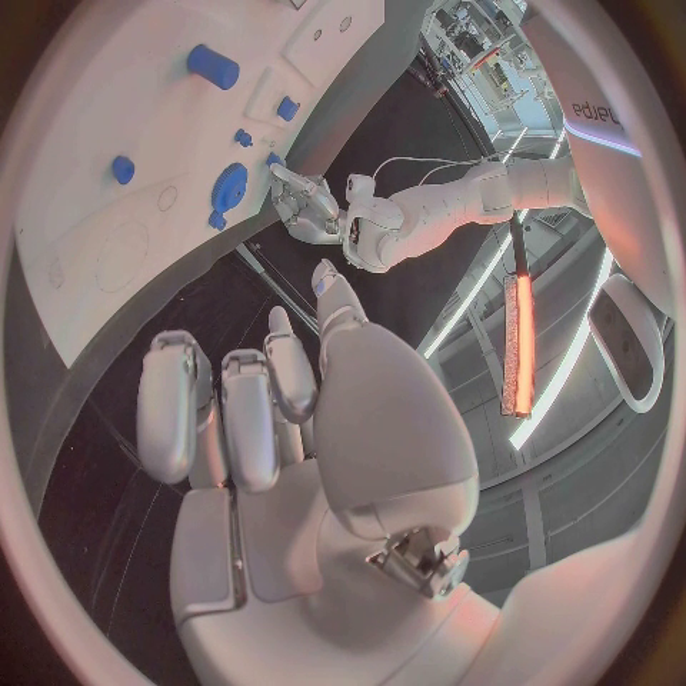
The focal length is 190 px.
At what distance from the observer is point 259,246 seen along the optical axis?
934 millimetres

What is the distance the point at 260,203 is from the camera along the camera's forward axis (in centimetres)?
36.3

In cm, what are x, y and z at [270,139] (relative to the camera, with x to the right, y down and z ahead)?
(-10.0, -24.8, 22.2)

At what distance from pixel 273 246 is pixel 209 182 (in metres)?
0.847

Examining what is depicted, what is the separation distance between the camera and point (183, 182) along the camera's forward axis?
13.5 centimetres

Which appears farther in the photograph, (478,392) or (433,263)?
(478,392)

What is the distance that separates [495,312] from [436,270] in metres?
1.987

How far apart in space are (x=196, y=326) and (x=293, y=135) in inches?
24.99

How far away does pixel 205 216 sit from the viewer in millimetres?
212

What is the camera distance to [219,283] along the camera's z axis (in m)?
0.709

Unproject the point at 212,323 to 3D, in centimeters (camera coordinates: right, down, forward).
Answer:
(-50.1, -6.1, 68.3)

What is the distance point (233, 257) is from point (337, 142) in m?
0.568

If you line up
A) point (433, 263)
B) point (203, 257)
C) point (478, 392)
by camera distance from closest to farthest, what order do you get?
point (203, 257)
point (433, 263)
point (478, 392)

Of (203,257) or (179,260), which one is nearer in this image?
(179,260)

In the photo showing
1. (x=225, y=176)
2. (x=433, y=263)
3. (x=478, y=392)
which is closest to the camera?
(x=225, y=176)

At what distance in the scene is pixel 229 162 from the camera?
0.182 meters

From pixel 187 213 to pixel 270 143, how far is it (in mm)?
158

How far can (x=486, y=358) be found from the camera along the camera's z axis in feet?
6.781

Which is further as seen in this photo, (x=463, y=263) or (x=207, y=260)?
(x=463, y=263)

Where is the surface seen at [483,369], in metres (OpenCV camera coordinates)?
(2.123, 0.310, 2.297)

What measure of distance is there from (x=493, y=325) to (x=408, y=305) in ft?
6.774

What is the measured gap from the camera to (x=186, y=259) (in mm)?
233

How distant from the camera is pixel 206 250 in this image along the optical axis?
28.0 centimetres
